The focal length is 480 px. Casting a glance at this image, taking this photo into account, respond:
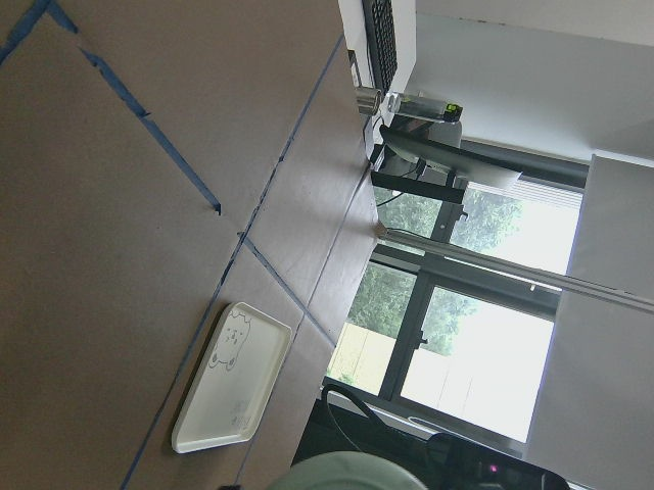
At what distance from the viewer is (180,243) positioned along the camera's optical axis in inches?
21.24

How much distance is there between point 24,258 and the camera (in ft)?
1.18

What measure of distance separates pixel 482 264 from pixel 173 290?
1.13 metres

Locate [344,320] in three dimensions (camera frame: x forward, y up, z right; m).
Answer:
(1.413, -0.215, 0.052)

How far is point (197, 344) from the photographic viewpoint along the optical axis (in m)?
0.64

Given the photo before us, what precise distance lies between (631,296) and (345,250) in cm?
83.0

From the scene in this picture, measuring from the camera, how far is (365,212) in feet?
4.25

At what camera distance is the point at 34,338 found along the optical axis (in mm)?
388

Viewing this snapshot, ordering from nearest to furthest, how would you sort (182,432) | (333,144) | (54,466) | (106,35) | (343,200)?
(106,35), (54,466), (182,432), (333,144), (343,200)

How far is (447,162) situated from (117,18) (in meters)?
0.88

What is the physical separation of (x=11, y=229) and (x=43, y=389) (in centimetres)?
15.4

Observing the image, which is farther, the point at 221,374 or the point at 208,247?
the point at 221,374

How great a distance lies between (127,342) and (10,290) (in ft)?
0.53

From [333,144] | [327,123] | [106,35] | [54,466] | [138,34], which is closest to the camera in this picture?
[106,35]

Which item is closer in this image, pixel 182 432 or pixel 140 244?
pixel 140 244

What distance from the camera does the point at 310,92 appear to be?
29.61 inches

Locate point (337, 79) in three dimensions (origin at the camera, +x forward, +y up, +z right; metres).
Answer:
(0.841, 0.299, 0.018)

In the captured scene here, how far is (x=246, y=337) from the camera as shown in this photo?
2.574ft

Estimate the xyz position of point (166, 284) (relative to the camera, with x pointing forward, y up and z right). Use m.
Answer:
(0.536, -0.041, -0.182)

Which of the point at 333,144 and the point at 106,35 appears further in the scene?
the point at 333,144

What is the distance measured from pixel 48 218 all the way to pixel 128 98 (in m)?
0.12

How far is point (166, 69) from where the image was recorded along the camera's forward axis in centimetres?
44.3

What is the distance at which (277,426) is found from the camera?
108.1 cm
